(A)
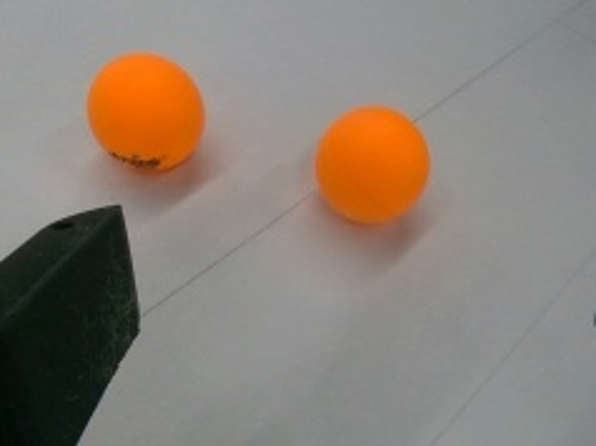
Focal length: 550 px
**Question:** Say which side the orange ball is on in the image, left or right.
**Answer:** Left

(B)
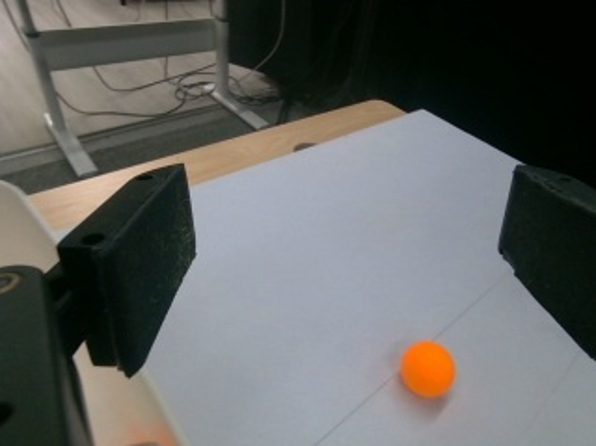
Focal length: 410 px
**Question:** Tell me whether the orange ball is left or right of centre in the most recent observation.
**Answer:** Right

